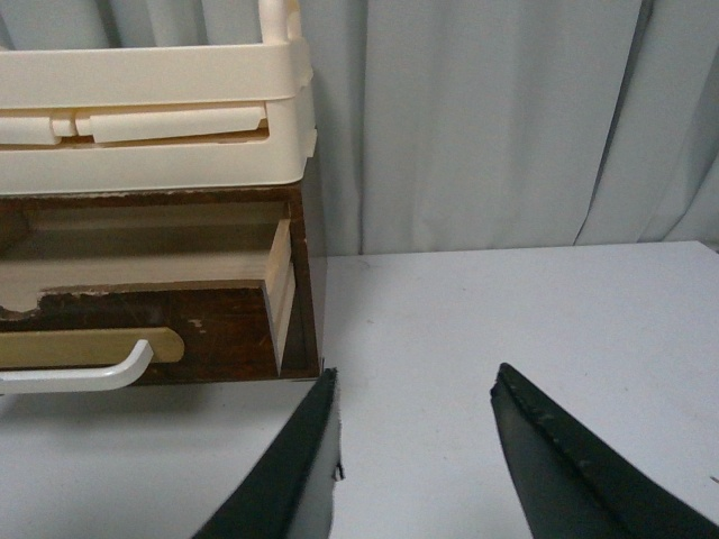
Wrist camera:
**How distant is the drawer at (226,326) from the gripper fingertips (centimeters)?**
About 20.9 cm

